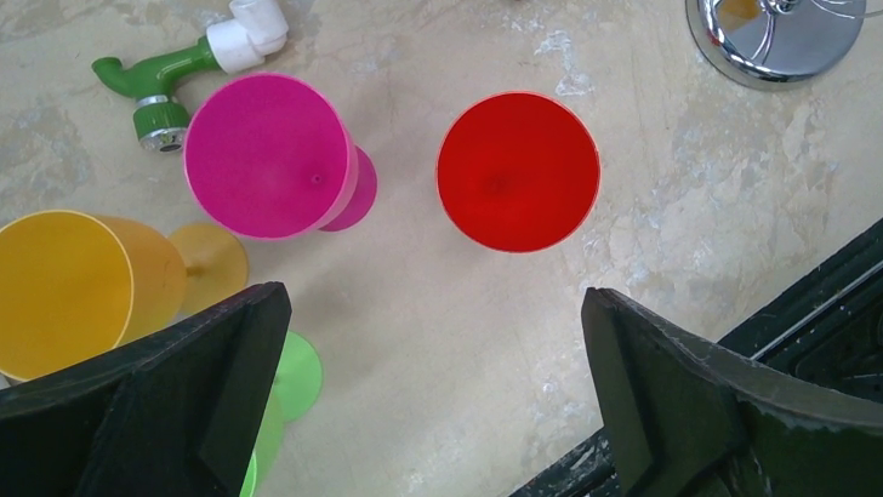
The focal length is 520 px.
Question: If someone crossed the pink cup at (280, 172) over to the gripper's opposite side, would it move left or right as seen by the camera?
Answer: right

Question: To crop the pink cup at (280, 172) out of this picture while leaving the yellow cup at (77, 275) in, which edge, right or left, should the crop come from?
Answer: right

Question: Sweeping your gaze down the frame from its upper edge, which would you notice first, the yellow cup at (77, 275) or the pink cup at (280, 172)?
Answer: the pink cup

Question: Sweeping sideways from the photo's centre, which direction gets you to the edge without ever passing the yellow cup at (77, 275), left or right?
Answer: right

